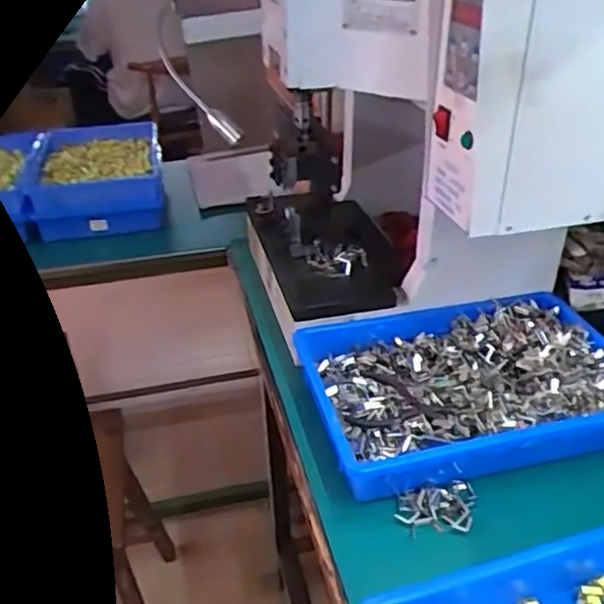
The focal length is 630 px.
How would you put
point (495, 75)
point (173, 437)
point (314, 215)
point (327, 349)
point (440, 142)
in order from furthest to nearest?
point (173, 437) > point (314, 215) > point (327, 349) > point (440, 142) > point (495, 75)

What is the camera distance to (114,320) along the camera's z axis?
2111 mm

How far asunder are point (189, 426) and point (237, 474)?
0.185 m

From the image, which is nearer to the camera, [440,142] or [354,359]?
[440,142]

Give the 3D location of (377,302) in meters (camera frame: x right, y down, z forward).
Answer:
(0.096, 0.001, 0.804)

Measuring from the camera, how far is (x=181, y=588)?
1.361 m

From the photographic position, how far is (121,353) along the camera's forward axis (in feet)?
6.976

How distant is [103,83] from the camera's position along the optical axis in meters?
2.706

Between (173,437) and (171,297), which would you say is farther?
(171,297)

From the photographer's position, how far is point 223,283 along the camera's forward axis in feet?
6.894

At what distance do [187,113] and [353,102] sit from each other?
1.726m

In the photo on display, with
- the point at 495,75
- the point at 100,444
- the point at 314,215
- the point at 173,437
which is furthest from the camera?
the point at 173,437

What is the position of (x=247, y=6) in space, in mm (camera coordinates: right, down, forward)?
(-87, -476, 1013)

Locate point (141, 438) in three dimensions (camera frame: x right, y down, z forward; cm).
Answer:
(-44.0, 37.5, 172.2)

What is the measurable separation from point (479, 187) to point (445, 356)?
0.818 ft

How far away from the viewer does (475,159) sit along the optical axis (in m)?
0.604

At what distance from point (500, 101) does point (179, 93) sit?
2.151m

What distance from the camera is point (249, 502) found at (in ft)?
4.671

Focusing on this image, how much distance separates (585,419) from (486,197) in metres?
0.250

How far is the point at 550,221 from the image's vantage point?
634 mm

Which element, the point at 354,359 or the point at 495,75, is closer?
the point at 495,75

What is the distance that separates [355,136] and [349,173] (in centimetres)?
7.0

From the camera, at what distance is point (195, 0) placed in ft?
3.344
